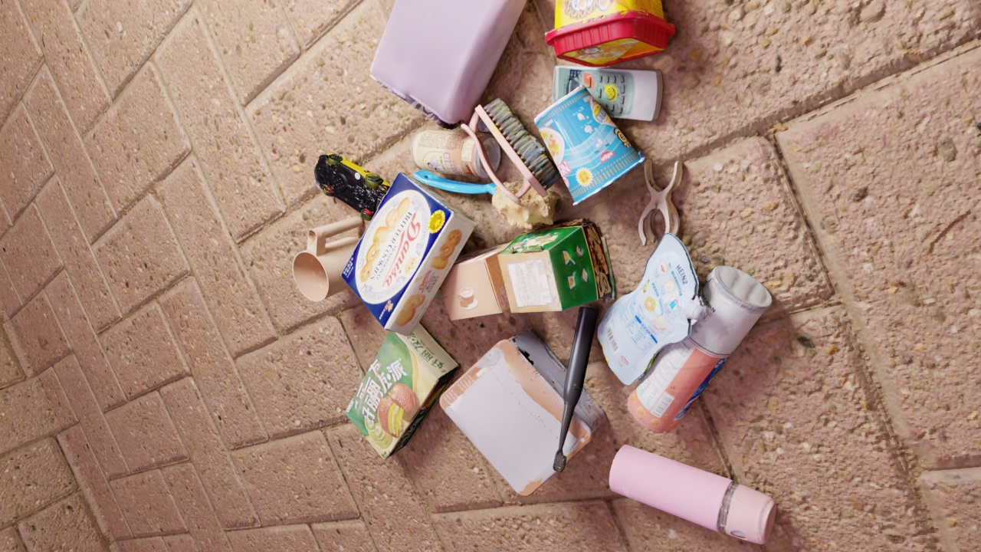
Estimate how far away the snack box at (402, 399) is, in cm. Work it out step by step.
Opposite edges: (434, 338), (362, 435)
True span across the line of sight ≈ 20.2 cm
Apparent span = √((434 − 362)² + (435 − 338)²) = 121 px
Focal length ≈ 700 px
Depth = focal length × true span / apparent span = 700 × 20.2 / 121 = 116.9 cm
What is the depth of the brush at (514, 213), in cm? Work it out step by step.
Opposite edges: (413, 177), (560, 200)
True span across the line of sight ≈ 20.0 cm
Apparent span = √((560 − 413)² + (200 − 177)²) = 149 px
Depth = focal length × true span / apparent span = 700 × 20.0 / 149 = 94.0 cm
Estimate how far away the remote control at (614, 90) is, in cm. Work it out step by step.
Opposite edges: (553, 89), (662, 95)
True span across the line of sight ≈ 12.9 cm
Apparent span = √((662 − 553)² + (95 − 89)²) = 109 px
Depth = focal length × true span / apparent span = 700 × 12.9 / 109 = 82.8 cm
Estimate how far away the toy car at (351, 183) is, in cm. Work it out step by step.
Opposite edges: (317, 162), (380, 202)
True span across the line of sight ≈ 11.7 cm
Apparent span = √((380 − 317)² + (202 − 162)²) = 75 px
Depth = focal length × true span / apparent span = 700 × 11.7 / 75 = 109.2 cm
